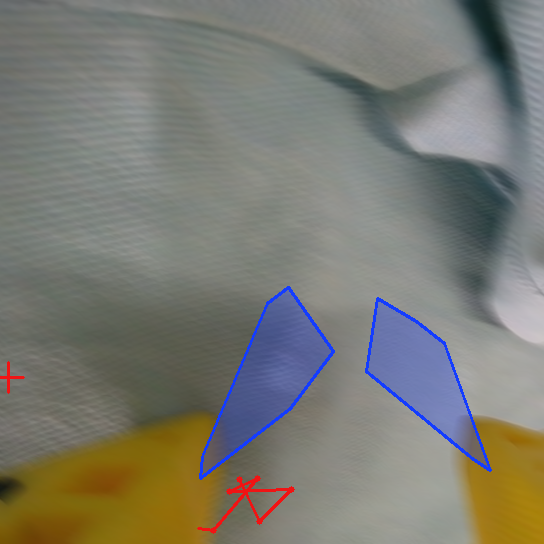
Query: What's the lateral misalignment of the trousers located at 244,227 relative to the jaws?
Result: 2.1 cm to the left.
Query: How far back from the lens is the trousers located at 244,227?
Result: 9.5 cm.
